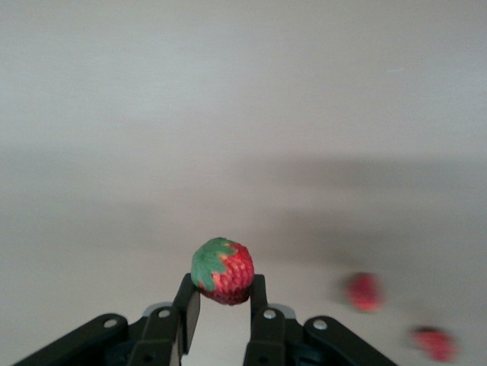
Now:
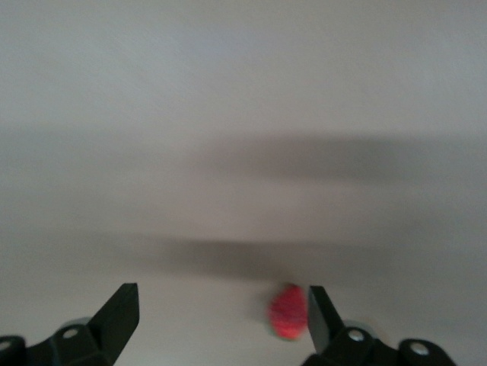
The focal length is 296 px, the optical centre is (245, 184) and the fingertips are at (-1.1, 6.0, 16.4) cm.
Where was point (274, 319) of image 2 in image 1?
[352, 296]
